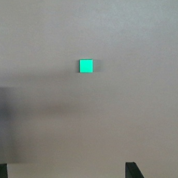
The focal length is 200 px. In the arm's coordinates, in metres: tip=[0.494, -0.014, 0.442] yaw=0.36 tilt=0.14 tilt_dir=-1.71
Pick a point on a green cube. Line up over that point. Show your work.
Green cube: pixel (86, 66)
Where the gripper would land: (85, 77)
Gap right in the image ≈ 0.005 m
Gap up in the image ≈ 0.039 m
Image right, in the arm's axes = (cos(yaw), sin(yaw)) = (cos(0.36), sin(0.36)) = (0.936, 0.352)
Image up, in the arm's axes = (-sin(yaw), cos(yaw)) = (-0.352, 0.936)
Move = gap right · image right + gap up · image up = 0.005 · (0.936, 0.352) + 0.039 · (-0.352, 0.936) = (-0.009, 0.038) m
Target = tip + move = (0.494, -0.014) + (-0.009, 0.038) = (0.485, 0.024) m
Distance to move = √((-0.009)² + 0.038²) = 0.039 m
Already lined up (within 0.02 m)? 0.039 ≥ 0.02, so no
